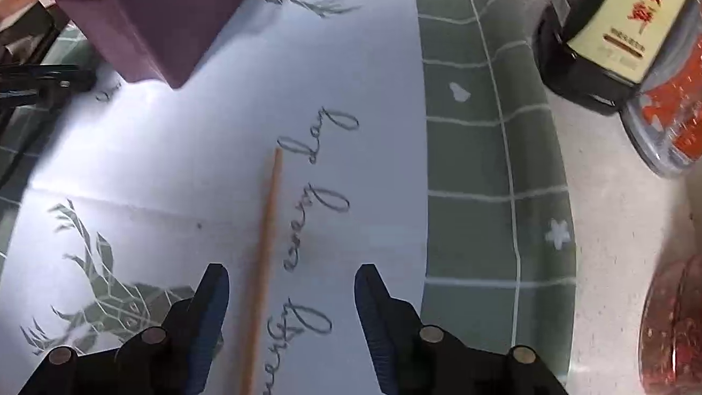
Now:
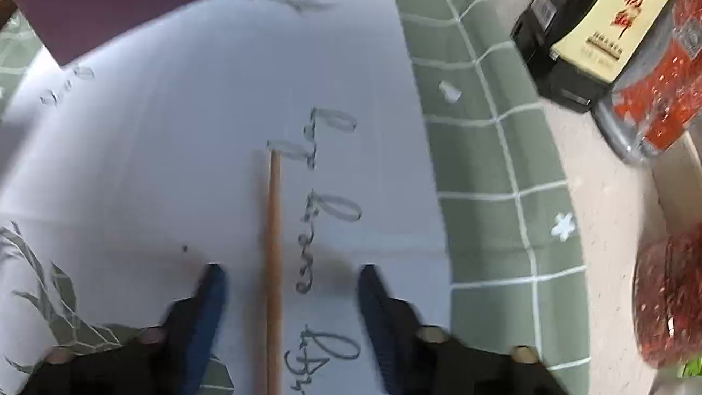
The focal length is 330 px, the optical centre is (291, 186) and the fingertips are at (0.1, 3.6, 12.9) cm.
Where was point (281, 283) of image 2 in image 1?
[272, 260]
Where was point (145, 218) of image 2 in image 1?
[172, 200]
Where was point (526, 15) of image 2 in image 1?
[548, 11]
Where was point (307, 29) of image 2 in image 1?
[326, 31]
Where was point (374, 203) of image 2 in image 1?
[366, 197]
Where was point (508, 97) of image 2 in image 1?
[518, 98]
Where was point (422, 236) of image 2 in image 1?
[408, 230]
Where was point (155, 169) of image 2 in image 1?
[182, 159]
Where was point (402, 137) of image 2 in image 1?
[402, 136]
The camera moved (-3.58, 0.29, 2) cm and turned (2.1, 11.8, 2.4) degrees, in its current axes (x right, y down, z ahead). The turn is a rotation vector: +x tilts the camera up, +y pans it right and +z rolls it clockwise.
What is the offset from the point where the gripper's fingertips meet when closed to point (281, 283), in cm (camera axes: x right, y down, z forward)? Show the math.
Same point in image 1: (272, 260)
Lens distortion: small
Corrected for the turn = (272, 260) rotated by (-2.1, -11.8, -2.4) degrees = (205, 278)
Parallax in x = 205 - 281 = -76 px
Pixels from centre = 205 - 291 = -86 px
Depth = (focal length * move right - pixels from centre * move ahead) / parallax = (330 * (-3.58) - (-86) * 2) / (-76) = (-1181.4 - (-172)) / (-76) = -1009.4 / (-76) = 13.3 cm
Right of the camera = (x - centre x) * depth / focal length = (281 - 291) * 13.3 / 330 = -0.4 cm
Down from the camera = (y - centre y) * depth / focal length = (283 - 186) * 13.3 / 330 = 3.9 cm
Offset = (right, down, depth) - fingertips = (-0.4, 3.9, 13.3) - (0.1, 3.6, 12.9) = (-0.5, 0.3, 0.4) cm
Would closing now pinch that exact spot? yes
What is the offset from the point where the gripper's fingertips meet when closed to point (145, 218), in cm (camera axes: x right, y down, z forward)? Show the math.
Same point in image 1: (172, 200)
Lens distortion: small
Corrected for the turn = (172, 200) rotated by (-2.1, -11.8, -2.4) degrees = (88, 221)
Parallax in x = 88 - 145 = -57 px
Pixels from centre = 88 - 291 = -203 px
Depth = (focal length * move right - pixels from centre * move ahead) / parallax = (330 * (-3.58) - (-203) * 2) / (-57) = (-1181.4 - (-406)) / (-57) = -775.4 / (-57) = 13.6 cm
Right of the camera ~ -6.5 cm
Down from the camera ~ 1.4 cm
Offset = (right, down, depth) - fingertips = (-6.5, 1.4, 13.6) - (0.1, 3.6, 12.9) = (-6.6, -2.2, 0.7) cm
Would closing now pinch that exact spot? no
